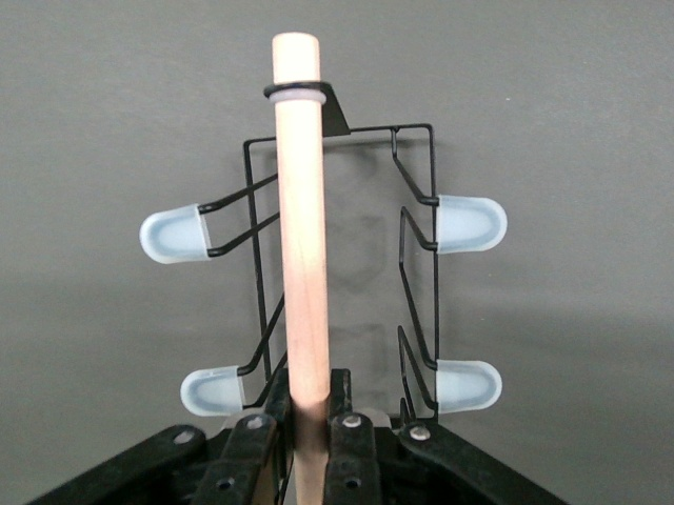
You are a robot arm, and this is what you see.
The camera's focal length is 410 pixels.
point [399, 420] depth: 33 cm
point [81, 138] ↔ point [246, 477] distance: 33 cm
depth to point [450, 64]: 30 cm
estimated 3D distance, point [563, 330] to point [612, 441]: 11 cm
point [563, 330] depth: 32 cm
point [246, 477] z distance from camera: 9 cm
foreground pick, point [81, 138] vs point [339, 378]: point [339, 378]
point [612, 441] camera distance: 34 cm
